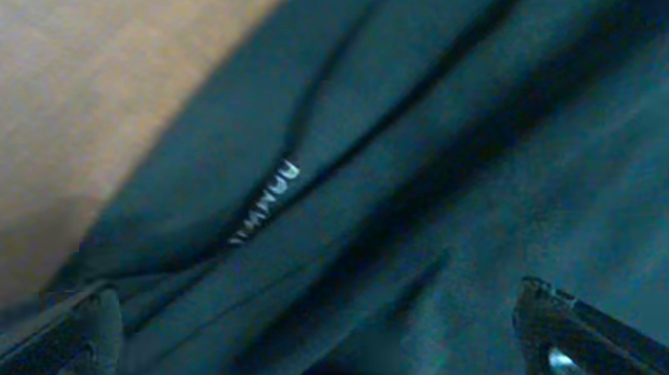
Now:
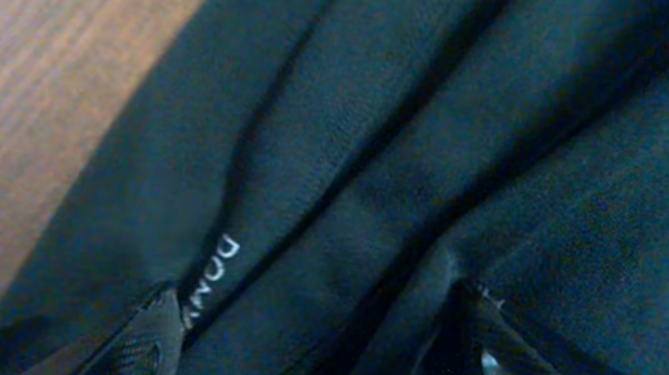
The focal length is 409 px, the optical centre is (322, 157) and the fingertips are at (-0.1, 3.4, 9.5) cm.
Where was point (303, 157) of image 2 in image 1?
[347, 115]
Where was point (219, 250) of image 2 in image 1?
[281, 171]
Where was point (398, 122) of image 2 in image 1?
[416, 94]
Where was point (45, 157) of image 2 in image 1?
[150, 101]
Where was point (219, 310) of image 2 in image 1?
[277, 213]
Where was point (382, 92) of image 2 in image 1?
[407, 72]
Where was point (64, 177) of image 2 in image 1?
[163, 116]
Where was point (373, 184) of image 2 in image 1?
[394, 137]
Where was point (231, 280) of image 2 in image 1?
[291, 192]
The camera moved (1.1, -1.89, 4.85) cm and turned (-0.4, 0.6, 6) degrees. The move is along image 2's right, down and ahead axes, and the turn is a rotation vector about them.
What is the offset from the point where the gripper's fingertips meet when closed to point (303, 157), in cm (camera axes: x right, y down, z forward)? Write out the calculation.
Match in image 1: (347, 115)
Lens distortion: small
Corrected for the turn = (347, 115) rotated by (0.4, -0.6, -6) degrees = (338, 110)
Disparity in y = 110 - 157 = -47 px
Pixels from centre = 110 - 157 = -47 px
Depth = (focal length · move down - pixels from centre · move ahead) / disparity = (409 · (-1.89) - (-47) · 4.85) / (-47) = (-773.01 - (-227.95)) / (-47) = -545.06 / (-47) = 11.6 cm
Right of the camera = (x - centre x) · depth / focal length = (303 - 322) · 11.6 / 409 = -0.5 cm
Down from the camera = (y - centre y) · depth / focal length = (157 - 157) · 11.6 / 409 = 0.0 cm
From the fingertips = (right, down, depth) - fingertips = (-0.5, 0.0, 11.6) - (-0.1, 3.4, 9.5) = (-0.4, -3.4, 2.1) cm
Between the fingers? no
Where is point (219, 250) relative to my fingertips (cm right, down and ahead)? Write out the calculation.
Match in image 1: (281, 171)
Lens distortion: small
Corrected for the turn = (281, 171) rotated by (0.4, -0.6, -6) degrees = (278, 173)
Disparity in y = 173 - 250 = -77 px
Pixels from centre = 173 - 157 = 16 px
Depth = (focal length · move down - pixels from centre · move ahead) / disparity = (409 · (-1.89) - 16 · 4.85) / (-77) = (-773.01 - 77.6) / (-77) = -850.61 / (-77) = 11.0 cm
Right of the camera = (x - centre x) · depth / focal length = (219 - 322) · 11.0 / 409 = -2.8 cm
Down from the camera = (y - centre y) · depth / focal length = (250 - 157) · 11.0 / 409 = 2.5 cm
From the fingertips = (right, down, depth) - fingertips = (-2.8, 2.5, 11.0) - (-0.1, 3.4, 9.5) = (-2.7, -0.9, 1.5) cm
Between the fingers? no
